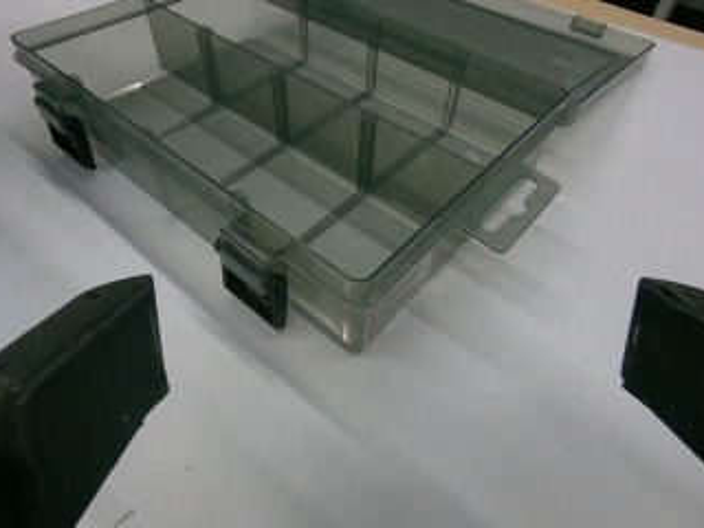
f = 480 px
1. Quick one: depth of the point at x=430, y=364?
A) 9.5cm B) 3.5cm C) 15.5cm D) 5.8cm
C) 15.5cm
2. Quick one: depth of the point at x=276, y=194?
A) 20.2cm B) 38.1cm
A) 20.2cm
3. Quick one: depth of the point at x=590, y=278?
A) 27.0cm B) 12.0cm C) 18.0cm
C) 18.0cm
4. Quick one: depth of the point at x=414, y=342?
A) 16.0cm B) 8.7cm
A) 16.0cm
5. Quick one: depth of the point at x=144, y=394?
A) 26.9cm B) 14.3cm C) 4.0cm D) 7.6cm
D) 7.6cm
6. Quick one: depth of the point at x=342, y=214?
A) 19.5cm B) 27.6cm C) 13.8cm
A) 19.5cm
